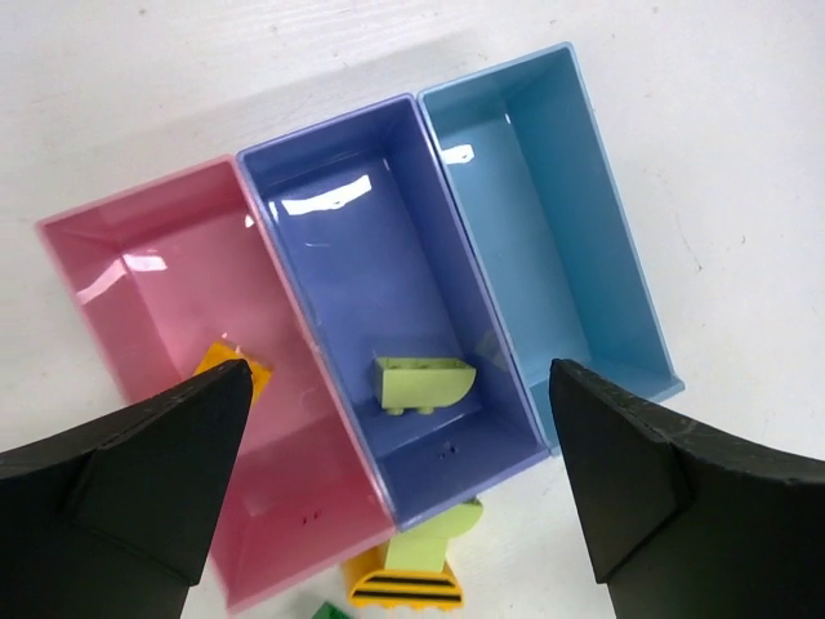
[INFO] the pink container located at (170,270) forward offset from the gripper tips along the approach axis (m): 0.094
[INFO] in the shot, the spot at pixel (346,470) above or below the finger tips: below
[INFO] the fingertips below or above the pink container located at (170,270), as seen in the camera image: below
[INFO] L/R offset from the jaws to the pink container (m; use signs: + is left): 0.116
